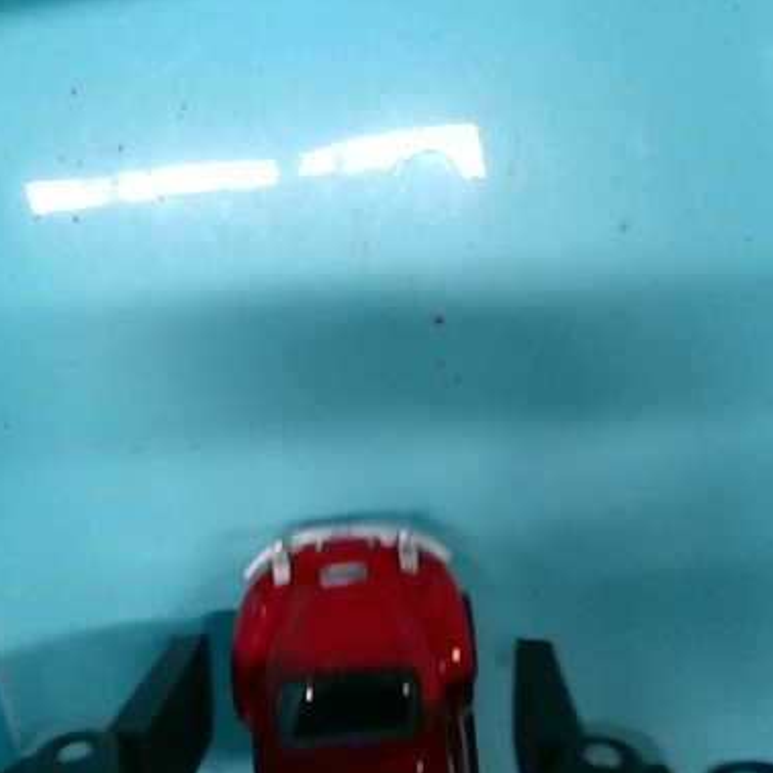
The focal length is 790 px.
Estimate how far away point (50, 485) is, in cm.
16.0
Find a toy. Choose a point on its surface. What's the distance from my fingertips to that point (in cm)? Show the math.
Where the fingertips would meet: pixel (366, 679), depth ≈ 16.4 cm
Toy: pixel (358, 706), depth ≈ 12.7 cm
Ahead = object depth − fingertip depth = 12.7 − 16.4 = -3.7 cm
Right of the fingertips ≈ 0.1 cm
Down from the fingertips ≈ -0.9 cm
Total distance = √(ahead² + right² + down²) = √((-3.7)² + 0.1² + (-0.9)²) = 3.8 cm
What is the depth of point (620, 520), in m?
0.17
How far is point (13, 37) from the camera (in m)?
0.14
